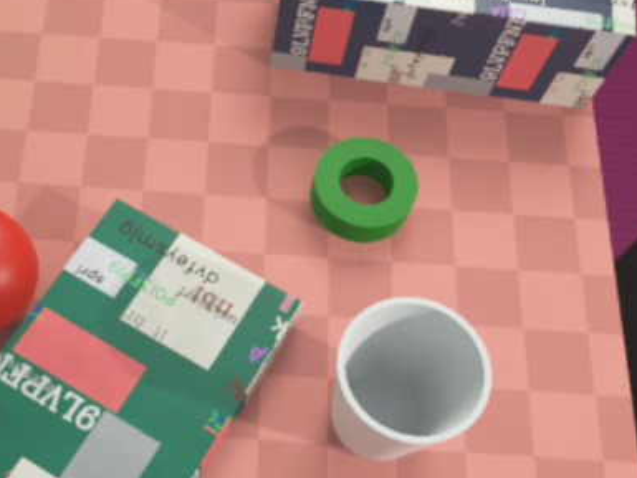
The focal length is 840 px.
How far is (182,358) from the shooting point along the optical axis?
42.9 cm

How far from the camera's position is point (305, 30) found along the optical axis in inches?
20.54

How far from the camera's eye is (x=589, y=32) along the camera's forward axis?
0.512 meters

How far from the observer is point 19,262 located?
0.410 m

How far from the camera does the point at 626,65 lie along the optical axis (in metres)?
1.802

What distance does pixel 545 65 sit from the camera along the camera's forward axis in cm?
53.7

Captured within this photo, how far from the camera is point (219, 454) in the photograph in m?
0.430
